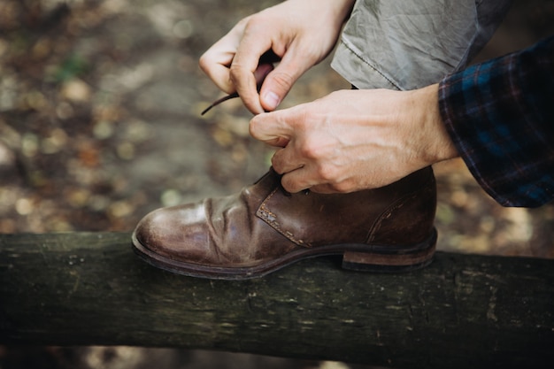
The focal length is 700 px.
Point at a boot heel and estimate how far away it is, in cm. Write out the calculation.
Position in the image: (391, 257)
Edges: (342, 264), (434, 252)
Size in pixels = √((434 − 342)² + (264 − 252)²) = 93 px
True size ≈ 9.1 cm
Distance from the camera = focal length × true size / size in pixels = 700 × 9.1 / 93 = 68.5 cm
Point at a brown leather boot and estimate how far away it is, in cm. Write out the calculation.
Position in the image: (295, 228)
Edges: (133, 242), (433, 220)
Size in pixels = √((433 − 133)² + (242 − 220)²) = 301 px
True size ≈ 29.3 cm
Distance from the camera = focal length × true size / size in pixels = 700 × 29.3 / 301 = 68.1 cm
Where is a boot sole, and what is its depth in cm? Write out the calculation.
Position in the image: (348, 252)
Edges: (141, 257), (433, 255)
Size in pixels = √((433 − 141)² + (257 − 255)²) = 292 px
True size ≈ 28.9 cm
Distance from the camera = focal length × true size / size in pixels = 700 × 28.9 / 292 = 69.3 cm
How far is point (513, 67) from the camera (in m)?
0.54
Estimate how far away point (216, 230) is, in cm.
67.4
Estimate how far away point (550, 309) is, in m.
0.66
